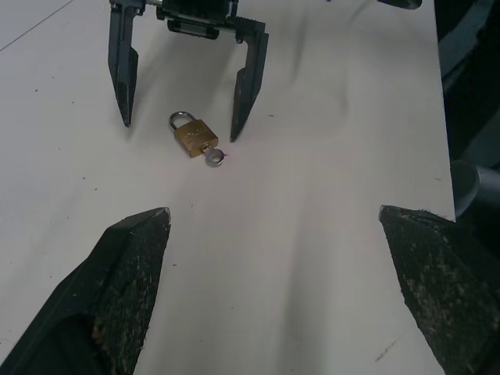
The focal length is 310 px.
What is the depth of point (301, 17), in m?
0.310
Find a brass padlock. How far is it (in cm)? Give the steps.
Location: (195, 136)
Endpoints: (184, 148), (209, 128)
Size in the image = sqrt((209 - 184)^2 + (148 - 128)^2) = 32 px
Real size ≈ 2.2 cm
Depth = focal length * real size / size in the image = 310 * 2.2 / 32 = 21.3 cm
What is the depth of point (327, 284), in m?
0.172
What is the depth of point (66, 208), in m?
0.179
